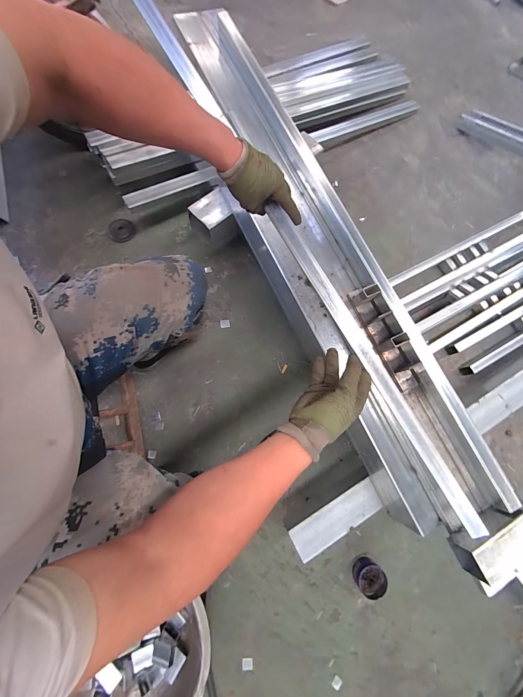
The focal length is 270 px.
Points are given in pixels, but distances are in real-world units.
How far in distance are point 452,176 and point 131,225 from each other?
1285mm

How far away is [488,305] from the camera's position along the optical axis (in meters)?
0.92

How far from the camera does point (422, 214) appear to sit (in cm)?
104.9

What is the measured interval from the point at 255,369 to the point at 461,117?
1404 mm

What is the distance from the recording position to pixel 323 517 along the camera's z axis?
25.38 inches

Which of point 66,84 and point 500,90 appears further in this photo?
point 500,90

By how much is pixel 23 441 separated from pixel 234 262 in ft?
2.69

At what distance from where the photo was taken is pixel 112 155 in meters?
0.81

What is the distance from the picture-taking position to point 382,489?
2.123 feet

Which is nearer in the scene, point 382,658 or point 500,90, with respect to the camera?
point 382,658

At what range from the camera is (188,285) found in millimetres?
456

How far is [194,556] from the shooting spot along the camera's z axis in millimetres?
274

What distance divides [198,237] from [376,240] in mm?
665

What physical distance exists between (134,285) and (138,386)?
0.47 metres

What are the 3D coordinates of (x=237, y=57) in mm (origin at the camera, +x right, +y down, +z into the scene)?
(-68, -820, 749)

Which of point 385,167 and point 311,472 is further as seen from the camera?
point 385,167

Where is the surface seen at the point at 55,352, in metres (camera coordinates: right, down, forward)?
(-0.218, 0.004, 0.284)

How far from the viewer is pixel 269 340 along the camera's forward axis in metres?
0.88

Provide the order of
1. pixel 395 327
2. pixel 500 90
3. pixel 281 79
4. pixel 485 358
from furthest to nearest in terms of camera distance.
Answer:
1. pixel 500 90
2. pixel 281 79
3. pixel 485 358
4. pixel 395 327

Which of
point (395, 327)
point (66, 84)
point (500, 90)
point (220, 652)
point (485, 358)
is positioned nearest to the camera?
point (66, 84)

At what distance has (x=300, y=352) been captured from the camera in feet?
2.85

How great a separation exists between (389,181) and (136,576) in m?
1.36

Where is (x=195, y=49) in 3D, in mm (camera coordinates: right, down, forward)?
(-183, -833, 740)
